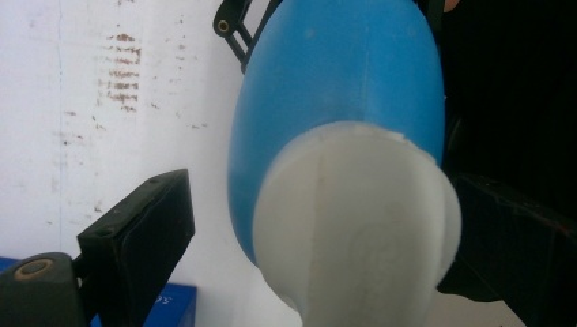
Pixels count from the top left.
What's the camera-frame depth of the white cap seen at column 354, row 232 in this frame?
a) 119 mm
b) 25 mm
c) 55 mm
c) 55 mm
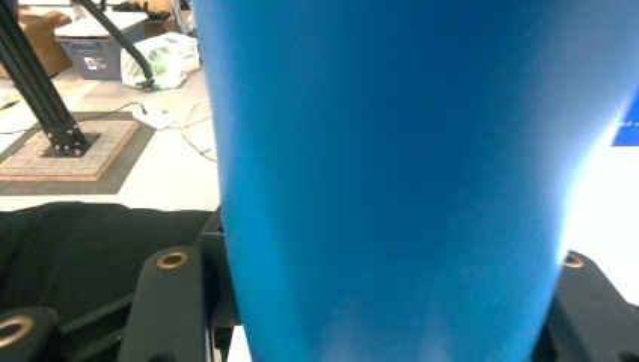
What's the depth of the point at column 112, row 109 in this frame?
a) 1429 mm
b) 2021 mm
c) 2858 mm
b) 2021 mm
